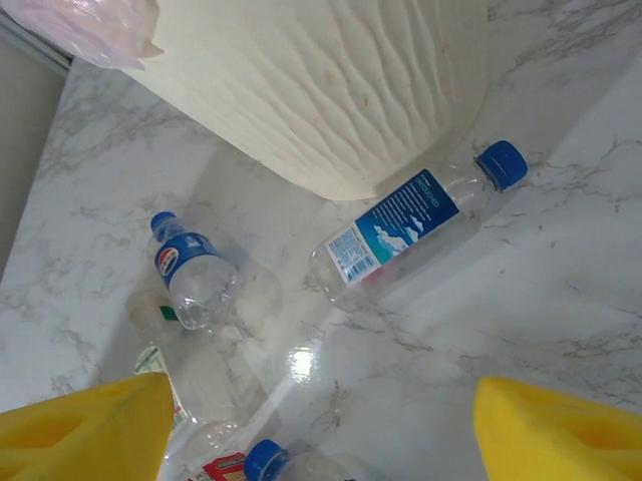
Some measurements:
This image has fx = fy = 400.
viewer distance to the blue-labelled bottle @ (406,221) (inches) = 10.3
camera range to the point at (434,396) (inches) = 10.8
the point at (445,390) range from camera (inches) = 10.7
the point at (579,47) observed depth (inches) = 11.8
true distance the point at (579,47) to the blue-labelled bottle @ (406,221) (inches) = 7.9
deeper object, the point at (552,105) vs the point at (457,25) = point at (552,105)
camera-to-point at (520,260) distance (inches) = 10.8
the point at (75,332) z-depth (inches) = 18.9
